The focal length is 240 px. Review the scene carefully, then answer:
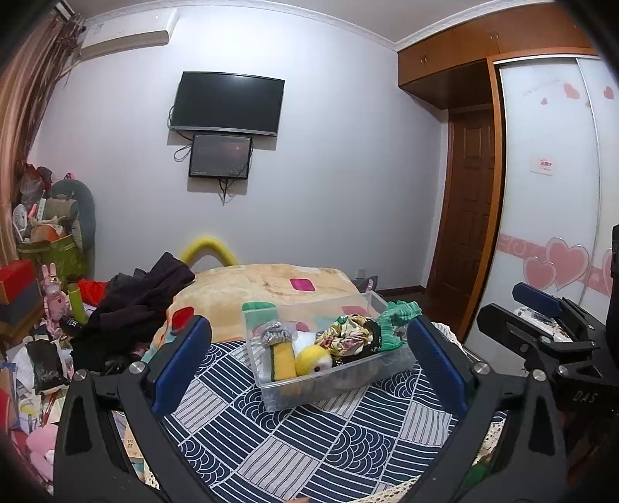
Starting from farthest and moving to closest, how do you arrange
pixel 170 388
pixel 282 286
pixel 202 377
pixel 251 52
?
pixel 251 52 → pixel 282 286 → pixel 202 377 → pixel 170 388

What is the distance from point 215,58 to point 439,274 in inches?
108.75

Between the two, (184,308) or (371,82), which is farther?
(371,82)

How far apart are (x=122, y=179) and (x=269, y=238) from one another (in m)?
1.179

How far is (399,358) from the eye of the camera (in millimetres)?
316

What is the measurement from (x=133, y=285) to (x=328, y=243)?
4.719 feet

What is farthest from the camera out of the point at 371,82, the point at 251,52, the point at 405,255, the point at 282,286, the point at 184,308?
the point at 405,255

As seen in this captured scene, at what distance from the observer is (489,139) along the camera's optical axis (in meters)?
1.517

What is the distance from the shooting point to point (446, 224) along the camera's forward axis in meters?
2.098

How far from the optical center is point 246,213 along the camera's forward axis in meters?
1.594

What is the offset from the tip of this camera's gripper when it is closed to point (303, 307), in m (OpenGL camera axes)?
(-0.012, -0.067, -0.282)

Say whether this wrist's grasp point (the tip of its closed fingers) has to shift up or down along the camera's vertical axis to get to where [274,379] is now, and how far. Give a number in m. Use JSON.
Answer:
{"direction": "down", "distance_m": 0.122}

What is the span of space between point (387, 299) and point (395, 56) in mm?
2425

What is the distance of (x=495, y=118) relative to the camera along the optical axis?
945mm

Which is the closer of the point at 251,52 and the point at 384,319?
the point at 384,319

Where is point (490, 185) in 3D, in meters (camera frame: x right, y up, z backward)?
(1.583, 0.564, -1.583)

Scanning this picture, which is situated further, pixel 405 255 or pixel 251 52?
pixel 405 255

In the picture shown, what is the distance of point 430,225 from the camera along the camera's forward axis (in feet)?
7.431

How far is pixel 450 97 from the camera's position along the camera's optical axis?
1613 millimetres

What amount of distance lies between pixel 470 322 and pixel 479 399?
1579 millimetres

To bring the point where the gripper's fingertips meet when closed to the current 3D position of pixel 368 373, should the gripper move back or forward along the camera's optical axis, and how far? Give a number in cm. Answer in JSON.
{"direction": "forward", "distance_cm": 17.1}

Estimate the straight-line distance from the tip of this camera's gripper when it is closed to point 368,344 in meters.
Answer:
0.211

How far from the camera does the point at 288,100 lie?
57.73 inches

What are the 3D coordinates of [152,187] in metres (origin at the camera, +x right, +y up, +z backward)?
(-1.054, 0.415, -1.299)

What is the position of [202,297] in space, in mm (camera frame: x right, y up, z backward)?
(-326, -144, -659)

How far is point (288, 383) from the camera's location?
0.244 meters

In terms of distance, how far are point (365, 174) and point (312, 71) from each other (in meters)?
0.949
